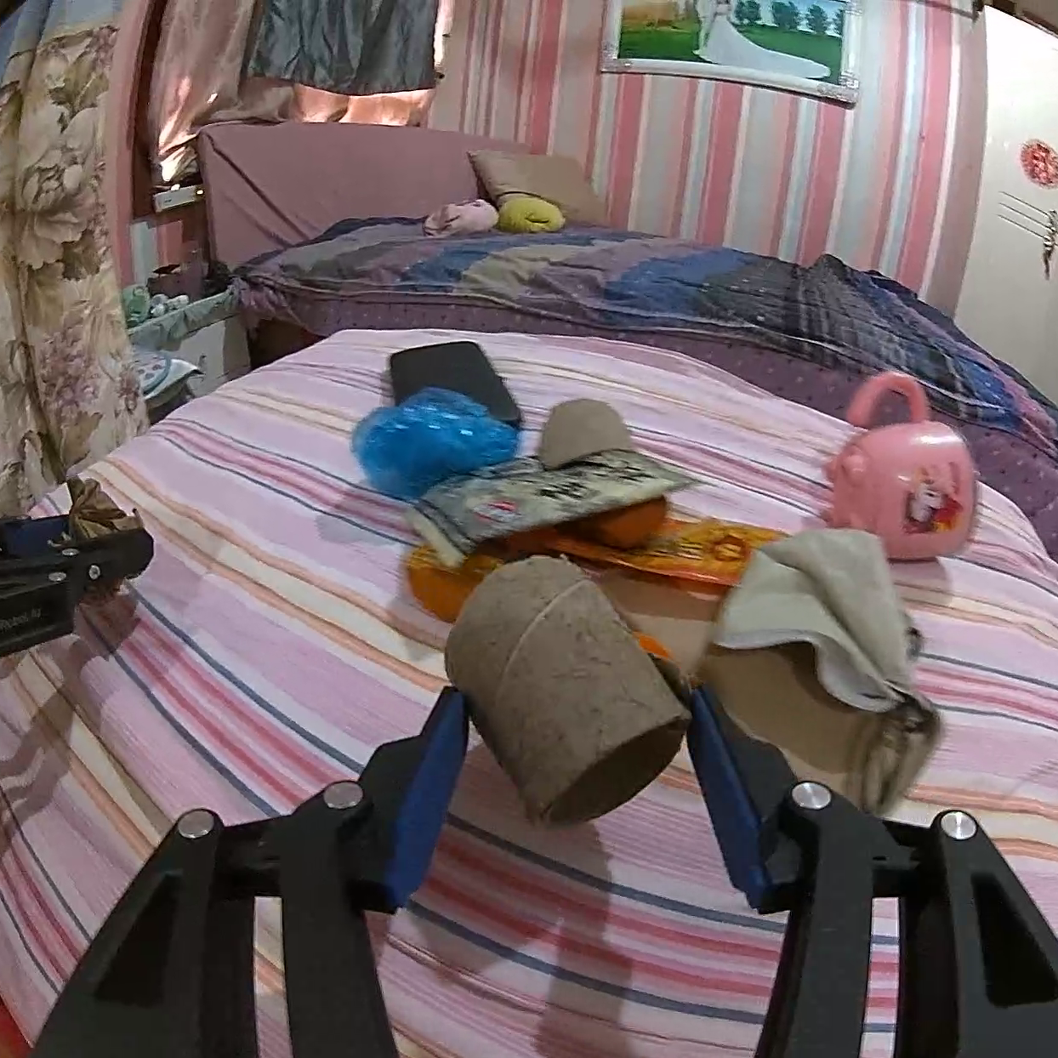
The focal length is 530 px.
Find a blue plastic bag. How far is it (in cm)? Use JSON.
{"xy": [437, 435], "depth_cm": 23.9}
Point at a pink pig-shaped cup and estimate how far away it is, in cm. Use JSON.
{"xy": [905, 481], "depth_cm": 22.1}
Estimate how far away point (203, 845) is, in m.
0.055
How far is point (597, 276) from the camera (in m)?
0.873
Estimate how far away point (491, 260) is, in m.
0.959
